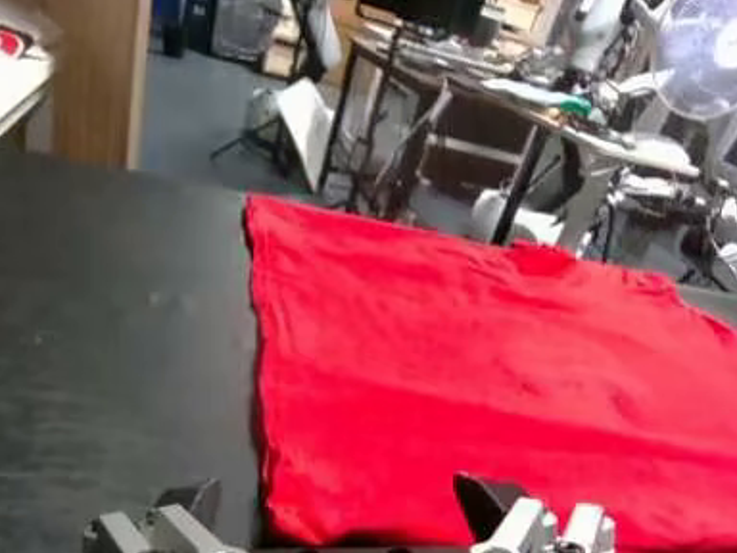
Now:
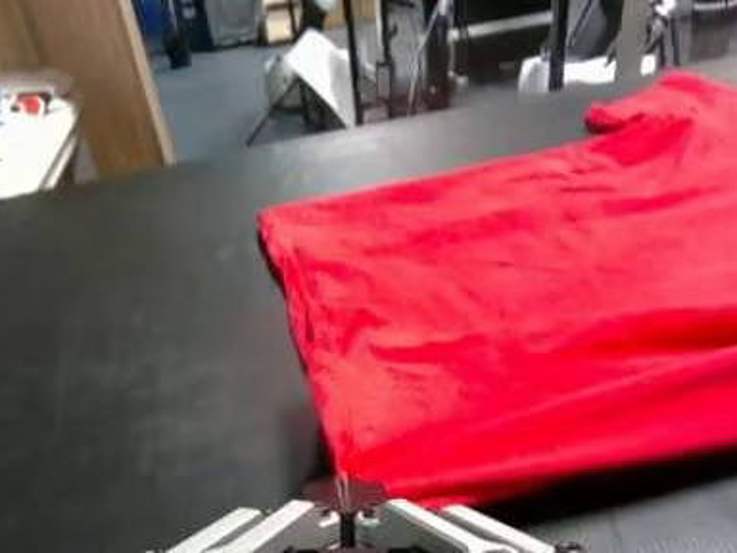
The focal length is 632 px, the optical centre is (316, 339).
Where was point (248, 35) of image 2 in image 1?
[247, 56]
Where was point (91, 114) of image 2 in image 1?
[67, 76]
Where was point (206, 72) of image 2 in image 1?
[195, 72]
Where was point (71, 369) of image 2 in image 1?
out of view
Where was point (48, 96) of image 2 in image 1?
[30, 41]
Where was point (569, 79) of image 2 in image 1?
[517, 222]
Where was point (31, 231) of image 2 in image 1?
out of view
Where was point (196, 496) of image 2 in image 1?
out of view
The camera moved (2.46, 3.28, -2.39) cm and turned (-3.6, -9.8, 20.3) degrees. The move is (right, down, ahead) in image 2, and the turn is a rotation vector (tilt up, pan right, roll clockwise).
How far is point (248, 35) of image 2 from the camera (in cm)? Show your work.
In image 1: (247, 56)
Lens distortion: small
Corrected for the turn = (247, 56) rotated by (3.6, 9.8, -20.3) degrees = (251, 37)
Shift in x = 251 − 248 = 3 px, too small to triangulate
Estimated depth ≈ 576.9 cm
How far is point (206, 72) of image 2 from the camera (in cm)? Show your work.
In image 1: (195, 72)
Lens distortion: small
Corrected for the turn = (195, 72) rotated by (3.6, 9.8, -20.3) degrees = (209, 74)
Shift in x = 209 − 206 = 3 px, too small to triangulate
Estimated depth ≈ 507.5 cm
